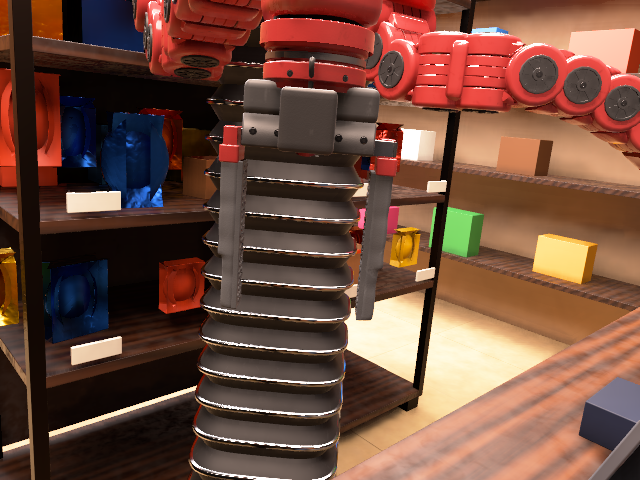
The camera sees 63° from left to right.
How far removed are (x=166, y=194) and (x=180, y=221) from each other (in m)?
0.291

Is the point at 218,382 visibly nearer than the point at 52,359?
Yes

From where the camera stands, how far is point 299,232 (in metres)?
1.070

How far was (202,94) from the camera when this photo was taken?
1.926m

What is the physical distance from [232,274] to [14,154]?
3.475 ft

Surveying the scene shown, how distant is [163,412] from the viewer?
6.664 feet

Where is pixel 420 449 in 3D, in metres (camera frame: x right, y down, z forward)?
(0.144, 0.300, 0.750)

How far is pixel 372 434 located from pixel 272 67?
2081mm

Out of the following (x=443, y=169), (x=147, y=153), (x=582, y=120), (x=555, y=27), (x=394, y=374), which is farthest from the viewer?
(x=555, y=27)

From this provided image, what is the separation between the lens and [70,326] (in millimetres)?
1436

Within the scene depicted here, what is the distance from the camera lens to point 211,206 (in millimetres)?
1069

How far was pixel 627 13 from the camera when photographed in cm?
287.2

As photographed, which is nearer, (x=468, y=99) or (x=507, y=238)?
(x=468, y=99)

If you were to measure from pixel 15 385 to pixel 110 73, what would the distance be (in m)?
1.051

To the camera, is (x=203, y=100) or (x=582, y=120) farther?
(x=203, y=100)

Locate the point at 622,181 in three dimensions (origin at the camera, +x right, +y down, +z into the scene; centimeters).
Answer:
(171.6, -33.2, 296.9)

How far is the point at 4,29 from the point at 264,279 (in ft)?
3.147

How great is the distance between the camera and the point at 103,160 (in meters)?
1.318

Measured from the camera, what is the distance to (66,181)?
5.487 ft

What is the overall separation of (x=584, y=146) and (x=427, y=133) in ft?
3.173

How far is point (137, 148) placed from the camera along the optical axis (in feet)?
4.428

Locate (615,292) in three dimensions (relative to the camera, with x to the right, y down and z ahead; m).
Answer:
(1.571, 0.279, 2.784)

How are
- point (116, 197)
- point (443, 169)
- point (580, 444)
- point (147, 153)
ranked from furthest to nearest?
point (443, 169) > point (147, 153) > point (116, 197) > point (580, 444)
